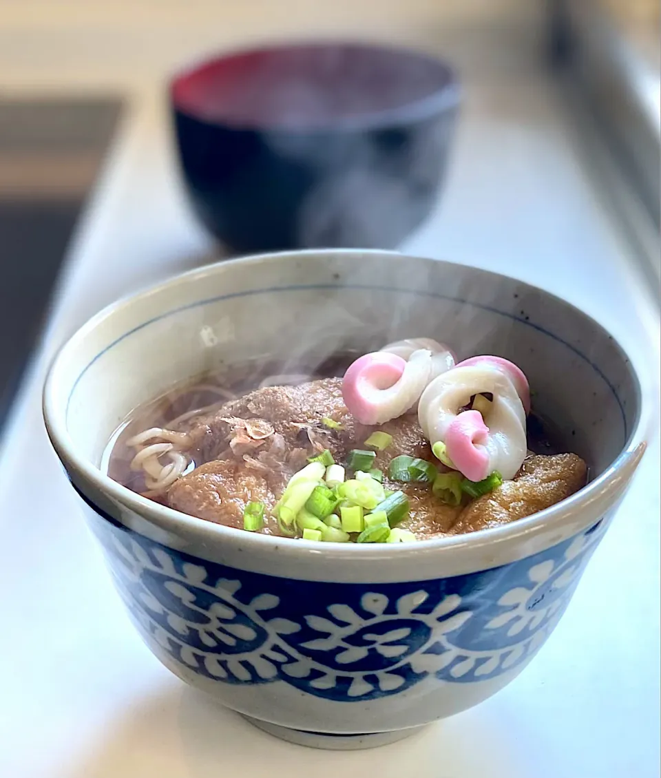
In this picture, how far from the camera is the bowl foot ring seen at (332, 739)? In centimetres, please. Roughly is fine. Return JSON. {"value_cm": 39}
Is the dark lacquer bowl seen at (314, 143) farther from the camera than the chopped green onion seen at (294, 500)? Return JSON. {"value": true}
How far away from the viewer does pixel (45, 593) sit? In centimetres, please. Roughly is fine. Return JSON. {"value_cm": 45}
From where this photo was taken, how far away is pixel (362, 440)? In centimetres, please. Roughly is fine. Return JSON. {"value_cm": 42}
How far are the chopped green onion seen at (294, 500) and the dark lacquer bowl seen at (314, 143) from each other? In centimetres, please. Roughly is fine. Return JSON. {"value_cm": 23}
